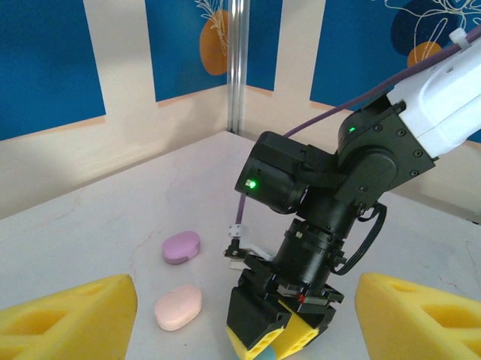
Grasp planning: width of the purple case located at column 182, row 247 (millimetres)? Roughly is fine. ~59 millimeters
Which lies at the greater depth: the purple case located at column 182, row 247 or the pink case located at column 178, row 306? the purple case
